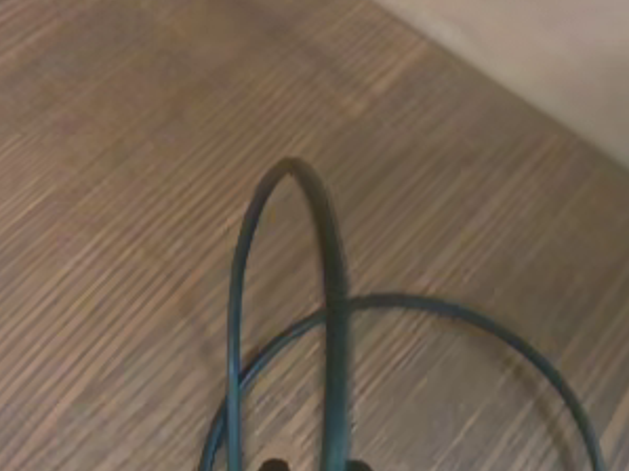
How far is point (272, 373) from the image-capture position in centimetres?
19.2

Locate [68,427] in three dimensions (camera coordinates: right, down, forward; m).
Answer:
(-0.065, 0.051, 0.179)

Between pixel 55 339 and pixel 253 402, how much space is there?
58mm

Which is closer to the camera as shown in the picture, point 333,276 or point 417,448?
point 417,448

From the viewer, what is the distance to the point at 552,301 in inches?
8.34

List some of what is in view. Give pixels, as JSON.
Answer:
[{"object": "separate cable", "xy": [491, 324]}]

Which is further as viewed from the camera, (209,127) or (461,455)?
(209,127)

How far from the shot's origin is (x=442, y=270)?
0.213 m

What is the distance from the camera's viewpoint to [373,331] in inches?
7.89

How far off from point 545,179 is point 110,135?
0.479 ft

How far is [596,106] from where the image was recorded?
230mm

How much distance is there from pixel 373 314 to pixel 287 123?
72 millimetres

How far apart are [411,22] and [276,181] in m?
0.088

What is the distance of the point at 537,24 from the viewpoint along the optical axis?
22.3cm

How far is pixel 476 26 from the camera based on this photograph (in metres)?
0.239

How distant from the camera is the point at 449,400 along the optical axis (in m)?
0.194

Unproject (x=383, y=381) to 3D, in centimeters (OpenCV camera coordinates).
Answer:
(2.0, 4.2, 19.4)

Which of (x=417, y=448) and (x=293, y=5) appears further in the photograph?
(x=293, y=5)
